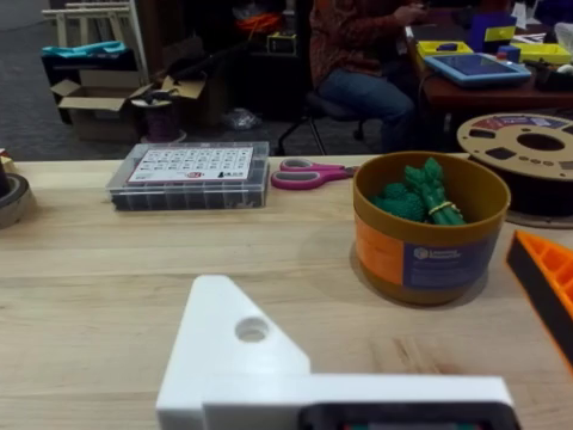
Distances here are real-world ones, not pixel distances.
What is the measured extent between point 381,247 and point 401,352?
0.09m

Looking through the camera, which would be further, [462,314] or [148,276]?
[148,276]

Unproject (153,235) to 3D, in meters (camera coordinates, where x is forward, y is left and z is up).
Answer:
(0.513, 0.154, -0.024)

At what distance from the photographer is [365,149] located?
2729 millimetres

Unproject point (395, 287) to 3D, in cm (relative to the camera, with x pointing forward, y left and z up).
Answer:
(39.1, -10.0, -6.6)

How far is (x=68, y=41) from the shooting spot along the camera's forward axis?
364.9 cm

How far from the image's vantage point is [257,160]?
1.948ft

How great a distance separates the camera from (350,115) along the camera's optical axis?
2.09m

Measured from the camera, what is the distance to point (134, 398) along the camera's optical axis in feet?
1.08

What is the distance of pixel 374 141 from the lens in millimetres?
2830

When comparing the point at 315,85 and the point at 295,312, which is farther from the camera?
the point at 315,85

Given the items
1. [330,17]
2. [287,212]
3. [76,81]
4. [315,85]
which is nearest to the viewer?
[287,212]

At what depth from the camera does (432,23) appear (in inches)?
81.65

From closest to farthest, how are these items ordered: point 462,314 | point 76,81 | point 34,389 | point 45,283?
1. point 34,389
2. point 462,314
3. point 45,283
4. point 76,81

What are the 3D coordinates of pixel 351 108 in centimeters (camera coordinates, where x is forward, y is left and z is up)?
(207.9, -31.4, 51.2)

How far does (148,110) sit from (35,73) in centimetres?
247.0

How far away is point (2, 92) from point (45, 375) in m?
4.58

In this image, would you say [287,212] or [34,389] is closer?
[34,389]

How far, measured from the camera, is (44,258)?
1.589 feet

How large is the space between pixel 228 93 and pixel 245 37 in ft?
2.22

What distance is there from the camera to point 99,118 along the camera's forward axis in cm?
301.9

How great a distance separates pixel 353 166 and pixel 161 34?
10.819 ft

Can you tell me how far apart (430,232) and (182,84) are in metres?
3.09
